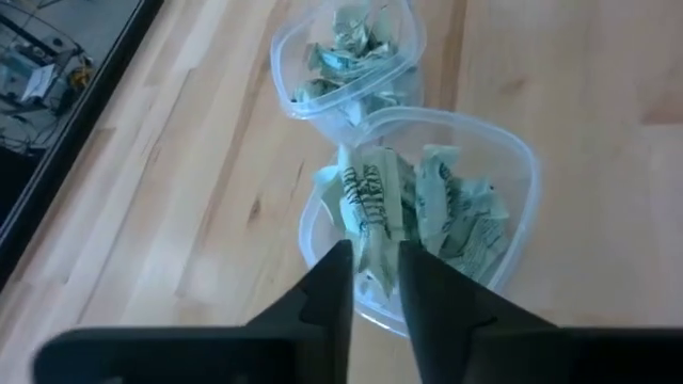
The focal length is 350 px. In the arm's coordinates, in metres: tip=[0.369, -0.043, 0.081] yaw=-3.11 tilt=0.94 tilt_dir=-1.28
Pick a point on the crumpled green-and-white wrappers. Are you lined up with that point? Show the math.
Crumpled green-and-white wrappers: pixel (411, 208)
Going straight down, the gripper lands at: (418, 309)
Offset right in the image ≈ 0.010 m (measured in the arm's xy plane; from this camera angle, the point appears left of the landing spot)
Offset up in the image ≈ 0.028 m
Image right, in the arm's axes = (cos(yaw), sin(yaw)) = (cos(-3.11), sin(-3.11)) = (-1.000, -0.032)
Image up, in the arm's axes = (-sin(yaw), cos(yaw)) = (0.032, -1.000)
Move = offset right × image right + offset up × image up = 0.010 × (-1.000, -0.032) + 0.028 × (0.032, -1.000) = (-0.009, -0.028) m
Target = tip + move = (0.369, -0.043) + (-0.009, -0.028) = (0.360, -0.071) m
Distance to move = √((-0.009)² + (-0.028)²) = 0.029 m
Lined up (within 0.02 m)? 0.029 ≥ 0.02, so no
